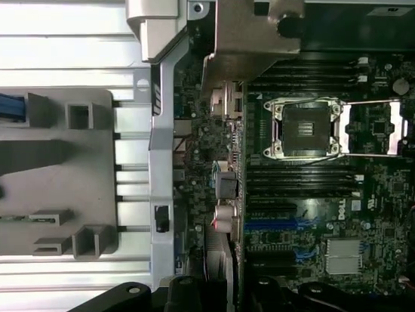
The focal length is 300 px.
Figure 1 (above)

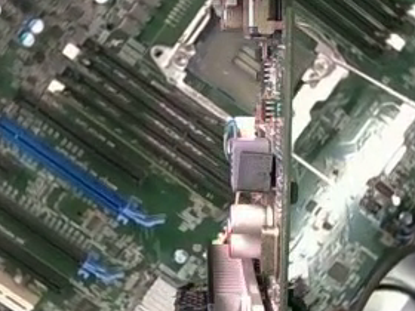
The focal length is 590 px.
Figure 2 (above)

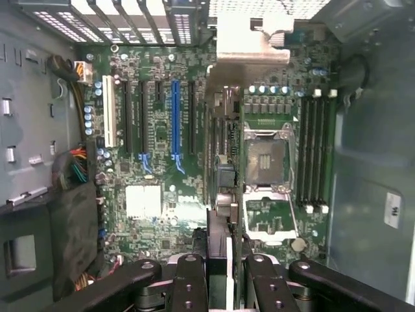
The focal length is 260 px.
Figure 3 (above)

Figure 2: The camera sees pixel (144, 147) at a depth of 34.6 cm.
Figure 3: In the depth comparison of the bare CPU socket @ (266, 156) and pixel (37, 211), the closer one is pixel (37, 211).
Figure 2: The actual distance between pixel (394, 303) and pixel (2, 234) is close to 25.3 cm.
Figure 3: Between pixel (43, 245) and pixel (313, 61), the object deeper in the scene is pixel (313, 61).
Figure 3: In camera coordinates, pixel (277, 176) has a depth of 33.5 cm.
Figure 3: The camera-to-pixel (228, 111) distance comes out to 12.3 cm.
